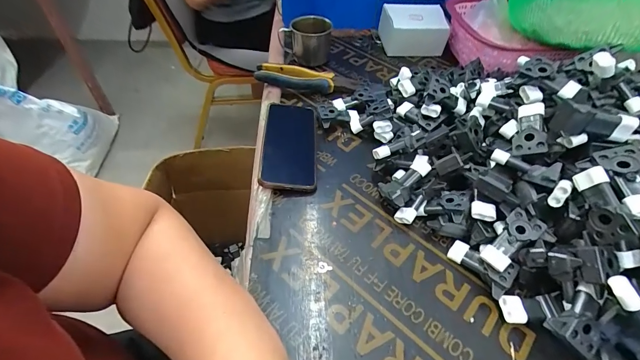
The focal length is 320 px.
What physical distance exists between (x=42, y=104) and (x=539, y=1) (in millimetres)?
1458

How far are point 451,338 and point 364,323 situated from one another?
86mm

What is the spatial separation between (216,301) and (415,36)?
583 millimetres

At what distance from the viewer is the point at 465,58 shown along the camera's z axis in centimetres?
60.5

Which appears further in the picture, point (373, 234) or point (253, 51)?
point (253, 51)

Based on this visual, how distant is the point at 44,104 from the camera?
1.113 m

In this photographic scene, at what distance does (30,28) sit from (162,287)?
4.520ft

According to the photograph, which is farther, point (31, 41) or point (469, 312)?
point (31, 41)

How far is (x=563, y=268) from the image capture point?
0.300 m

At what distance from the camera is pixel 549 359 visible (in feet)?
1.002

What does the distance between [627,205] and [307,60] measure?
1.833 ft

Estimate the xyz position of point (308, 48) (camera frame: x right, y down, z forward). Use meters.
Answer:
(-0.023, -0.255, 0.617)

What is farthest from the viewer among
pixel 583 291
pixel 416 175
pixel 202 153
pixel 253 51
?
pixel 253 51

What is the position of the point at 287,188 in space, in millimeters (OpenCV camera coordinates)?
(-42, 11, 412)

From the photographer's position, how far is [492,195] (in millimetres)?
348

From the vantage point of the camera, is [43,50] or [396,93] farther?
[43,50]

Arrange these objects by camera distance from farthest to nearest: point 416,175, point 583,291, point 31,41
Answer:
point 31,41 > point 416,175 > point 583,291

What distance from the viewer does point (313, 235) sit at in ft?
1.246

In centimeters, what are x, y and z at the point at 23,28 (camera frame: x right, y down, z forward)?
(-106.4, -54.4, 114.7)

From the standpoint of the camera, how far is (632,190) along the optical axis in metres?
0.285

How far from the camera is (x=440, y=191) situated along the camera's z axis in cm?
39.0

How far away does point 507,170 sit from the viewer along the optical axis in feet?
1.177

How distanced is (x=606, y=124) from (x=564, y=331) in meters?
0.200
